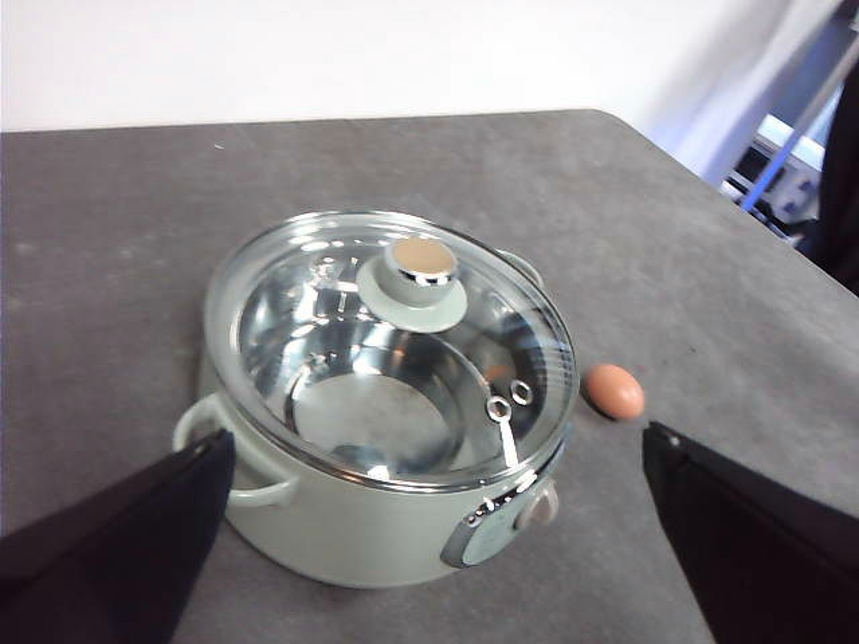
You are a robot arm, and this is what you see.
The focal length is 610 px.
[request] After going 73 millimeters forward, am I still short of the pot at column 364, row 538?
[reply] Yes
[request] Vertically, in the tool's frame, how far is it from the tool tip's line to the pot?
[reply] 159 millimeters down in the wrist view.
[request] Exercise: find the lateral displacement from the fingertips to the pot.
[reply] It's 42 millimeters to the left.
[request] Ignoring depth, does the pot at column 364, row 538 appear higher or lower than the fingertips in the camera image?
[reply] In the camera image, the pot at column 364, row 538 appears lower than the fingertips.
